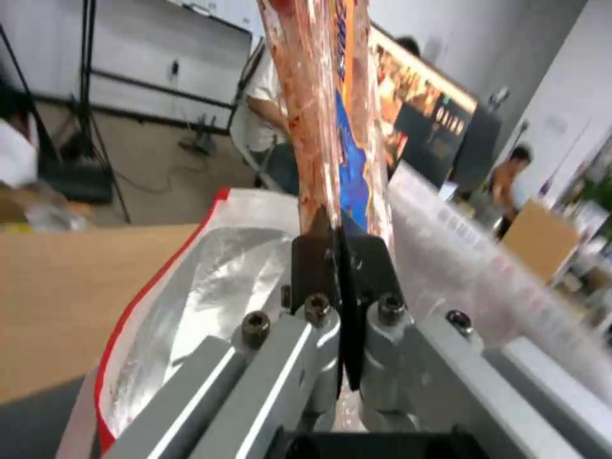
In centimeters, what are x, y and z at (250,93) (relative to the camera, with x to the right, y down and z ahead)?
(-29.2, -57.0, 173.4)

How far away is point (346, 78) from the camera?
143 mm

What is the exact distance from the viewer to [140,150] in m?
2.391

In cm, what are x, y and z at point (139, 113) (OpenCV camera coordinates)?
(-135.9, -71.9, 256.8)

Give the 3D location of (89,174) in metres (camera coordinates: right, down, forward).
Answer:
(-1.268, -0.242, 1.834)

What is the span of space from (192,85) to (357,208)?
9.612ft

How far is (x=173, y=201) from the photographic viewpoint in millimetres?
2153

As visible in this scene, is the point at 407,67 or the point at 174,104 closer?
the point at 407,67

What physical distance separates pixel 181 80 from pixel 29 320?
2.550 meters

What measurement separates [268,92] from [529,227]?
2278 millimetres

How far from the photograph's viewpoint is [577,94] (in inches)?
160.37

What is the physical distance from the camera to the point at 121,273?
52.3 centimetres

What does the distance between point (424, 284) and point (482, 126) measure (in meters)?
1.509

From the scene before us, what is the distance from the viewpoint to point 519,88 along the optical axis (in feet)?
14.704

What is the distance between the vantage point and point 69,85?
2168mm

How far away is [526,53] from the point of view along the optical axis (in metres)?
4.375

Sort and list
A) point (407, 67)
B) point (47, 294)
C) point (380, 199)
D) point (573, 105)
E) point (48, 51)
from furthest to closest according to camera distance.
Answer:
point (573, 105) → point (48, 51) → point (407, 67) → point (47, 294) → point (380, 199)

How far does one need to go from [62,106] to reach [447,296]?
107.59 inches

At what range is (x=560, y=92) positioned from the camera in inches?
165.54

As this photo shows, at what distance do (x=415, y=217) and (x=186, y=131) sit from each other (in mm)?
2923

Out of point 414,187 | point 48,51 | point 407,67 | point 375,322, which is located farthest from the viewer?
point 48,51

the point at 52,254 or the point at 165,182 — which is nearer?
the point at 52,254
